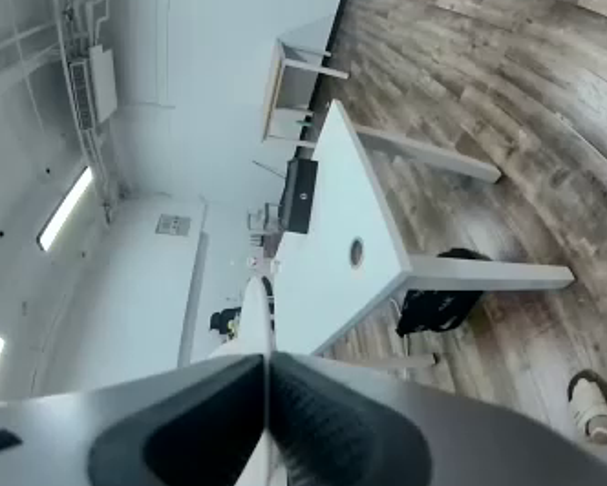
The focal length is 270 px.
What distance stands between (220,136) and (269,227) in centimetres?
160.8

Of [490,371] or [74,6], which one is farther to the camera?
[74,6]

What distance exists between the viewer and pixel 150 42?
2505 mm

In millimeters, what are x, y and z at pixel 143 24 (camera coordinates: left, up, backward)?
(1795, 2540, -2314)

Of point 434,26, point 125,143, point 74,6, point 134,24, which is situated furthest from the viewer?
point 125,143

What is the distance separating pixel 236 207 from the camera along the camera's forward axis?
4.72 metres

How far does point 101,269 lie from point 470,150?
163.74 inches

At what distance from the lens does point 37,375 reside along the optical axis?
2031 mm

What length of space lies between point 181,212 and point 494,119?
428.6cm

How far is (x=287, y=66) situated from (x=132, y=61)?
199.2 centimetres

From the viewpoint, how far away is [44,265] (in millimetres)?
2428

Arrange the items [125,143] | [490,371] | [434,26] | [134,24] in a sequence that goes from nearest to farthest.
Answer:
1. [490,371]
2. [434,26]
3. [134,24]
4. [125,143]

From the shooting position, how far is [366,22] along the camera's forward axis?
2013 mm

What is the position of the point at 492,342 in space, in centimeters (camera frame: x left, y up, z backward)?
(-71.0, -37.6, -93.4)

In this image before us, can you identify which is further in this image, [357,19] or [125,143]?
[125,143]

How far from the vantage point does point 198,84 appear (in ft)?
9.95

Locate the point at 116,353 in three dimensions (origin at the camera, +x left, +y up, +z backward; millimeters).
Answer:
(2142, -1348, -2707)

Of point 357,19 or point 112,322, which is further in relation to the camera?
point 112,322

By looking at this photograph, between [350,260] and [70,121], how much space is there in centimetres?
399.6

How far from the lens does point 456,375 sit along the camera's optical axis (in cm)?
106.8

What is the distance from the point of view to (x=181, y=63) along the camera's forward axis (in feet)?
9.10

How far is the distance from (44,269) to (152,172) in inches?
87.85

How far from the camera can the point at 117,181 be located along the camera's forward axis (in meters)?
3.88
